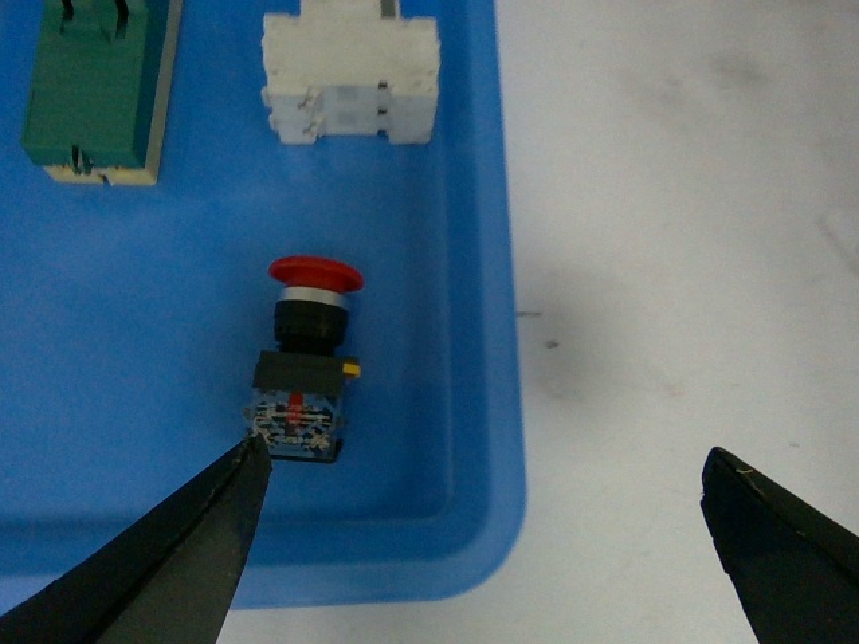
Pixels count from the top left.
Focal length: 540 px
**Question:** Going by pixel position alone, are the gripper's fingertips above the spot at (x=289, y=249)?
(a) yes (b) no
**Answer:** b

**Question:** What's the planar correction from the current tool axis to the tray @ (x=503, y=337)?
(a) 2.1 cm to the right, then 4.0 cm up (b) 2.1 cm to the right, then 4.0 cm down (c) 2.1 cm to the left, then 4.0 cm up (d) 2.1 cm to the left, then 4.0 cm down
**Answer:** b

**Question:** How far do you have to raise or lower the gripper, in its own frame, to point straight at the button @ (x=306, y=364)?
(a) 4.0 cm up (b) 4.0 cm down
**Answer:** b

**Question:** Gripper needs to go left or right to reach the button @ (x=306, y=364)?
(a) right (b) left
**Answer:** b

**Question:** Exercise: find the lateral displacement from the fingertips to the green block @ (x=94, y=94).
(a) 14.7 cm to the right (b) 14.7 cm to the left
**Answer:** b

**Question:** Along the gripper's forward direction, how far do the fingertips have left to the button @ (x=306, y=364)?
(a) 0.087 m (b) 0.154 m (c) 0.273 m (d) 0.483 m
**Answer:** a

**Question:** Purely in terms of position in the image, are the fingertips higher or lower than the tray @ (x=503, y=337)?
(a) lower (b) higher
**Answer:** a

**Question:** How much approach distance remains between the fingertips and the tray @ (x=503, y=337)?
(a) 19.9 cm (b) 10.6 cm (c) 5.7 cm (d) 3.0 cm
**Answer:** b

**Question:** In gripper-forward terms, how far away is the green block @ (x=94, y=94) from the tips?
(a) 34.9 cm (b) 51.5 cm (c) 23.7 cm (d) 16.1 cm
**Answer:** d

